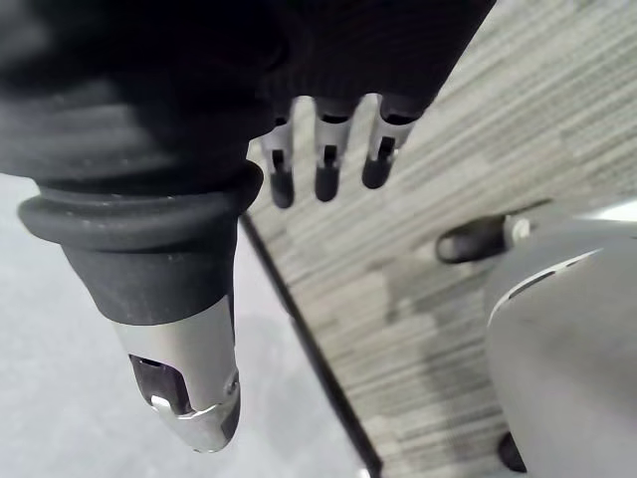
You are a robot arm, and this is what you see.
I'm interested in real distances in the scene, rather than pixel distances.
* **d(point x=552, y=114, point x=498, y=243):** 21.5 centimetres
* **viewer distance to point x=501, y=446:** 49.5 centimetres
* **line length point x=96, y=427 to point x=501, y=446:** 58.7 centimetres
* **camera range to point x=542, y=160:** 46.6 centimetres
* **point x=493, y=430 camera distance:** 50.1 centimetres
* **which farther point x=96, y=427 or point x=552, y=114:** point x=552, y=114
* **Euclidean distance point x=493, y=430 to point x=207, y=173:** 64.1 centimetres
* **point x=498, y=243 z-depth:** 48.3 centimetres
